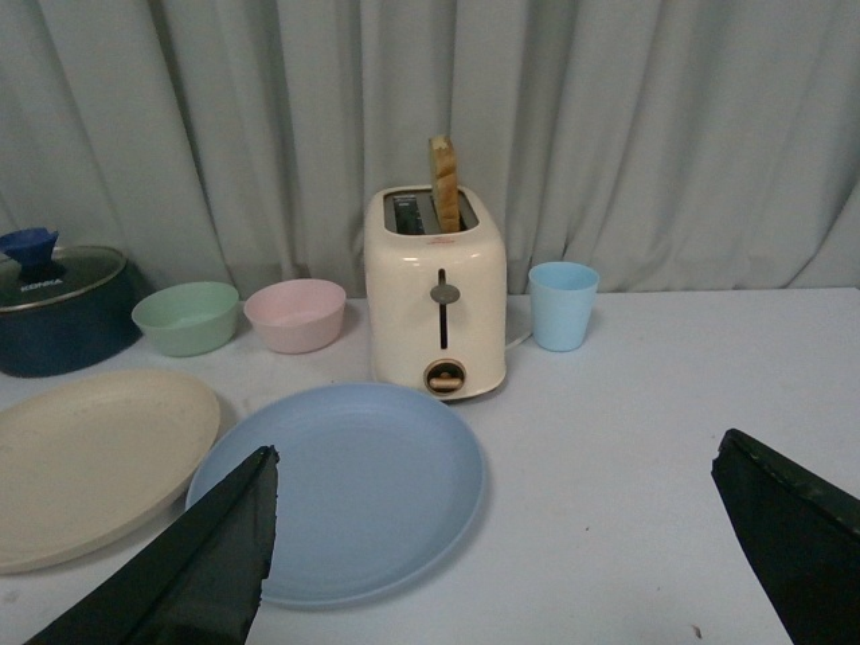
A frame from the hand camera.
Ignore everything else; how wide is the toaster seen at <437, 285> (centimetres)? Around 12.6cm
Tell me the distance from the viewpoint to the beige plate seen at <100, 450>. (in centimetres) Around 47.0cm
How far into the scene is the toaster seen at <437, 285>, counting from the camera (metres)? Around 0.455m
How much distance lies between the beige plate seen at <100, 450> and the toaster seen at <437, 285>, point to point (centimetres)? Around 33.2cm
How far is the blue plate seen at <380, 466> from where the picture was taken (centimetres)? Around 45.0cm
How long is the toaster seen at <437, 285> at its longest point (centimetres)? Around 17.7cm
